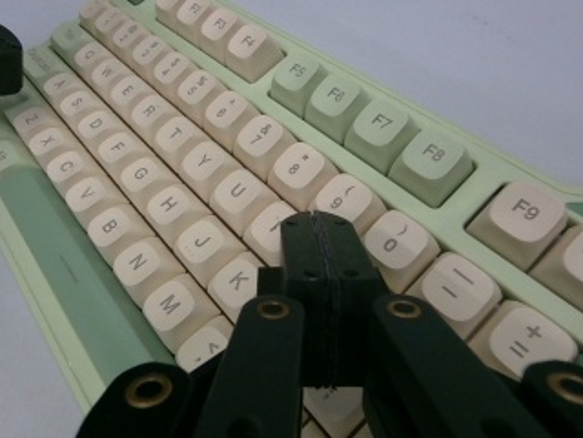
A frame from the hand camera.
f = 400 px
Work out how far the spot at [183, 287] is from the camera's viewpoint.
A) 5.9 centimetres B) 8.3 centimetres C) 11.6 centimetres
C

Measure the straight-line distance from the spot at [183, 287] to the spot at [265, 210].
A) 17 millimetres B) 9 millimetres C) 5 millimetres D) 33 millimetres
D

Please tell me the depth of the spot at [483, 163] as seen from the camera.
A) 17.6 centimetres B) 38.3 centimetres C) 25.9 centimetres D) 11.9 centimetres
D

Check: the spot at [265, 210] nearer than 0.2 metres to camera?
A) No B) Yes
B

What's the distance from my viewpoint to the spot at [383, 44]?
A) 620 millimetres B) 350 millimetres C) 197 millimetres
C

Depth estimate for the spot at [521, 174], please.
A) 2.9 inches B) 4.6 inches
B

